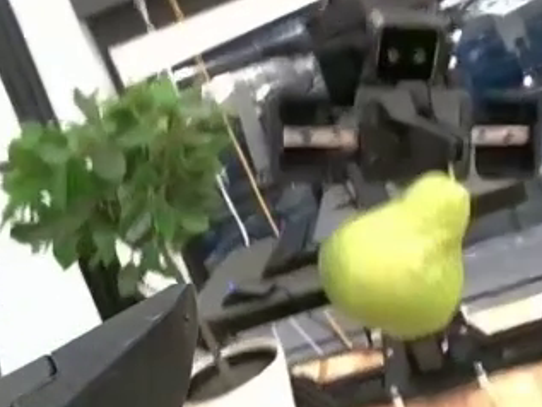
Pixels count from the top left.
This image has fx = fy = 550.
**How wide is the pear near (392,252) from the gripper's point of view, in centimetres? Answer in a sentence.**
The pear near (392,252) is roughly 7.5 cm across.

